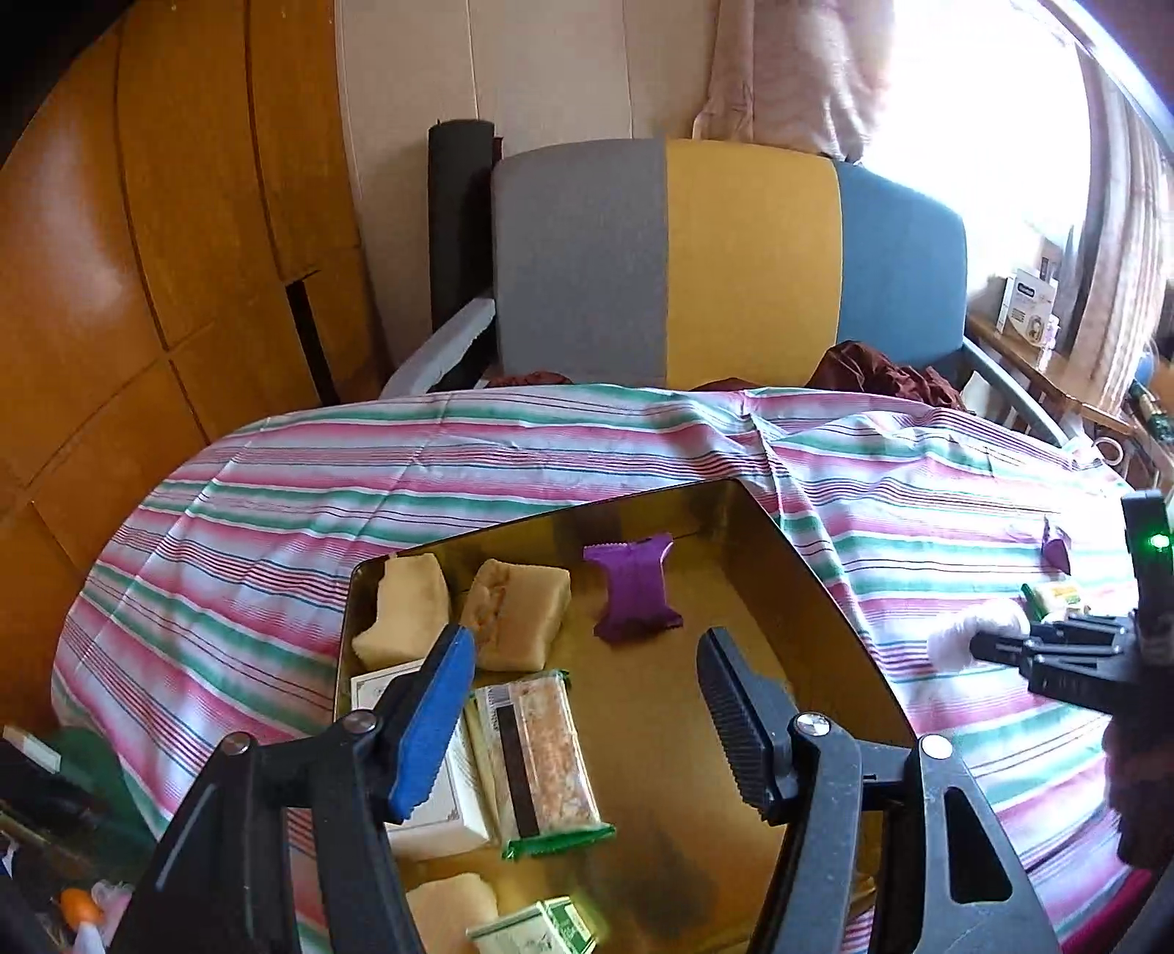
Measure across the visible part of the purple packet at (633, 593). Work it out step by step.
Real size: about 6.5 cm
Opposite edges: (626, 542), (641, 640)
Apparent size = sqrt((641 - 626)^2 + (640 - 542)^2) = 99 px
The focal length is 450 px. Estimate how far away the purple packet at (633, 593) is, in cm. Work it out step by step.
Depth = focal length * real size / apparent size = 450 * 6.5 / 99 = 29.5 cm
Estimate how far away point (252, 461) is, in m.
0.48
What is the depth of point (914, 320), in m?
0.75
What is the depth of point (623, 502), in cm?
29.9
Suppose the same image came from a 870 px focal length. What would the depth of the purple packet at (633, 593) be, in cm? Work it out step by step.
Depth = focal length * real size / apparent size = 870 * 6.5 / 99 = 57.1 cm
